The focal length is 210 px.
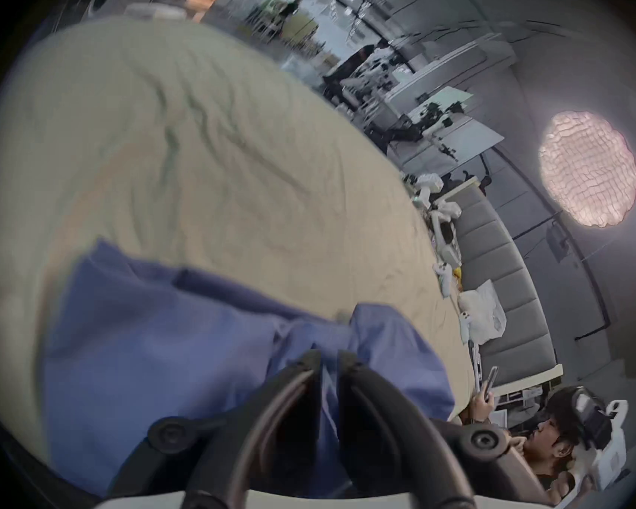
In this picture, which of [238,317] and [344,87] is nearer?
[238,317]

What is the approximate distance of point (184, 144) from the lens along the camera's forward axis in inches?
7.43

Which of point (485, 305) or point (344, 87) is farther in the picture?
point (344, 87)

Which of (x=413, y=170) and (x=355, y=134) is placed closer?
(x=355, y=134)

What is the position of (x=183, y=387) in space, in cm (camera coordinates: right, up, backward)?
(-8.7, -8.2, -9.9)

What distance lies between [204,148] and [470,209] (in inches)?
50.24

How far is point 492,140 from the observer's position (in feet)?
6.159

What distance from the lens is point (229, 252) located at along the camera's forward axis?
17.8cm

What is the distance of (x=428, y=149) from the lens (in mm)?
2911

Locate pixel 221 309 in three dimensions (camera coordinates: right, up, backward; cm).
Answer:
(-7.3, -4.0, -14.4)

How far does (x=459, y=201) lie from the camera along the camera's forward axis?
106.0 cm

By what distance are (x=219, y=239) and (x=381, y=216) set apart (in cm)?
39.5

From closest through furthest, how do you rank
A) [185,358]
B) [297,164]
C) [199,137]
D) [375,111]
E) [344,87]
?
[185,358]
[199,137]
[297,164]
[344,87]
[375,111]

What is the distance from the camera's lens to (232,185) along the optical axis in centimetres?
21.5

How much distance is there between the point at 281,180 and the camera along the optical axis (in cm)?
28.0

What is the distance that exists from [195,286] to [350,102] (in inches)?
156.60

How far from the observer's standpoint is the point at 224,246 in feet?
0.584

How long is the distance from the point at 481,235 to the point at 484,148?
211.2 centimetres

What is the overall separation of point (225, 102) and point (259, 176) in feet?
0.591

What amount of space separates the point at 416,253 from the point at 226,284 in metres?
0.535

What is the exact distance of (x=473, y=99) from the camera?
14.497 ft

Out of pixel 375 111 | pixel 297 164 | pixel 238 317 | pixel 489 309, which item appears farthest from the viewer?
pixel 375 111

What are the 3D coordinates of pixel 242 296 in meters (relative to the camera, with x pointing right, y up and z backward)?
(-0.061, -0.033, -0.162)
